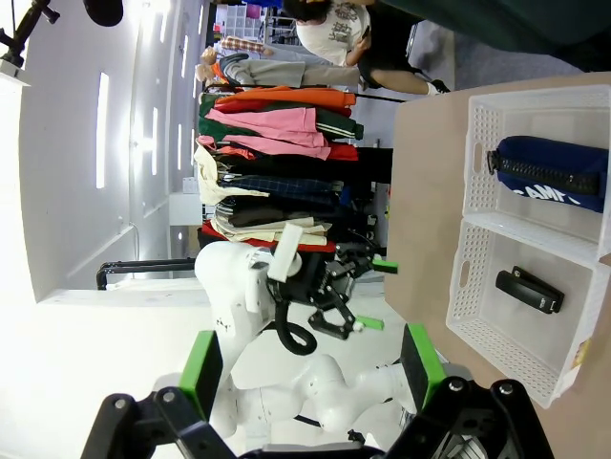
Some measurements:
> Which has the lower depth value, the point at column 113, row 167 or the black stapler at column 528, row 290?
The black stapler at column 528, row 290.
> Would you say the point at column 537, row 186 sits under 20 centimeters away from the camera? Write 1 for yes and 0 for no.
0
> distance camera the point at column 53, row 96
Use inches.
68 inches.
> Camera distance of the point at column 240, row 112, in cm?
176 centimeters.
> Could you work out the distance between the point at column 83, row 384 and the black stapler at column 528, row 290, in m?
2.29 meters.
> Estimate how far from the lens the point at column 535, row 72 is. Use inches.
47 inches.
